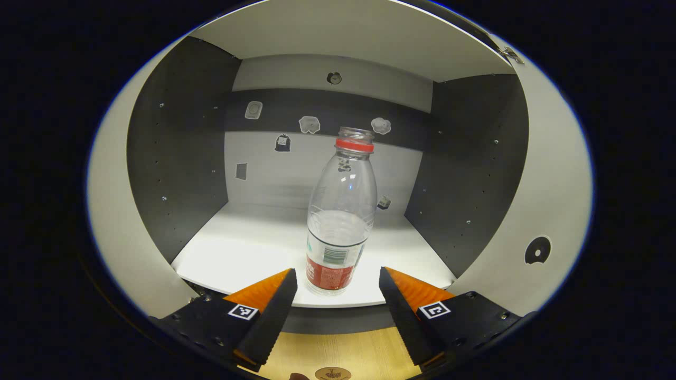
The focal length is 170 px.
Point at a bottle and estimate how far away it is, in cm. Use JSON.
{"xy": [344, 199], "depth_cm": 12.5}
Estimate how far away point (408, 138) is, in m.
0.359
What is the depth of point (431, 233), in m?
0.318
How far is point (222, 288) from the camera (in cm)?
14.9
